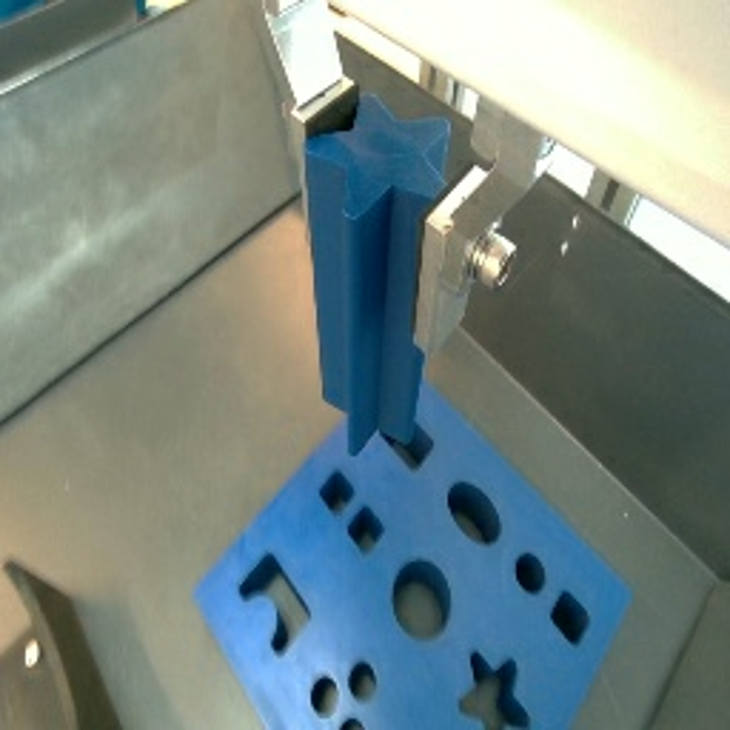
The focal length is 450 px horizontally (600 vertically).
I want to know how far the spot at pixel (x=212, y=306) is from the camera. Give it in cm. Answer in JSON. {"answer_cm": 50.9}
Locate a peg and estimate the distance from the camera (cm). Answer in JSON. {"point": [372, 272], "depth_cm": 12.8}
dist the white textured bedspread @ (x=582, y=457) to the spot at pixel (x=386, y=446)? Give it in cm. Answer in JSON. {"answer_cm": null}
